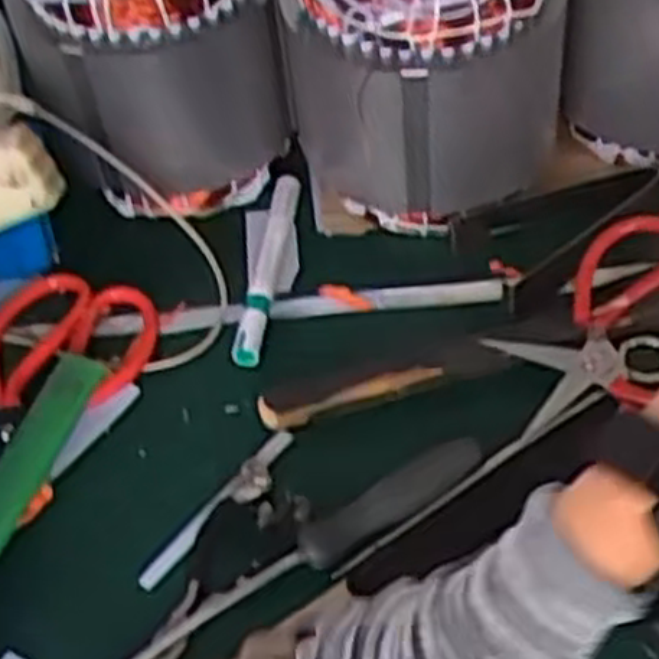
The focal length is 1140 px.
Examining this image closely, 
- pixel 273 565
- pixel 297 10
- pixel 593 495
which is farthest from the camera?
pixel 297 10

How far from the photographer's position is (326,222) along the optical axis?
0.697 meters

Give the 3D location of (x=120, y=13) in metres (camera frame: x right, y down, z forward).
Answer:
(-0.104, -0.158, 0.583)

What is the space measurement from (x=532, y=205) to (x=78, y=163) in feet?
0.856

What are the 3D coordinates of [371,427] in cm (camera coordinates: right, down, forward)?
(2.2, 5.2, 59.7)

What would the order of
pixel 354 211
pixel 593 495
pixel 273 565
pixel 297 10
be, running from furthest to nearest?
pixel 354 211 > pixel 297 10 > pixel 273 565 > pixel 593 495

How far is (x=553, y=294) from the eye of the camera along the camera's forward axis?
65.1 cm

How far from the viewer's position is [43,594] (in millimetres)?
558

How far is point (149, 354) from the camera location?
63.7 centimetres

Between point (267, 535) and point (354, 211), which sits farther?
point (354, 211)

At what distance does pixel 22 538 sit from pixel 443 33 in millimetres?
325

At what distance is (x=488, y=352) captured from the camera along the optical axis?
59.8 cm

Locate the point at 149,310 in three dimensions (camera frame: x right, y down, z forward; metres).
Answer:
(-0.100, -0.010, 0.641)

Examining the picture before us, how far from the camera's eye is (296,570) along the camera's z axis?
0.537 m

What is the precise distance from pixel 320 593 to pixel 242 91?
0.281m

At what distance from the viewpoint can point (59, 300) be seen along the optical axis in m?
0.658

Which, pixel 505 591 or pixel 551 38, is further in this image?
pixel 551 38

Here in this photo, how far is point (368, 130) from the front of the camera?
2.062 ft

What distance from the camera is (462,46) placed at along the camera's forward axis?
1.869 ft

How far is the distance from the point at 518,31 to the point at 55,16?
235mm

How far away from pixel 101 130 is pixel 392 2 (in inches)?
7.59

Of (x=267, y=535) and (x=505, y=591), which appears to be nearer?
(x=505, y=591)

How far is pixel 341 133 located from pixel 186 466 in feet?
0.678
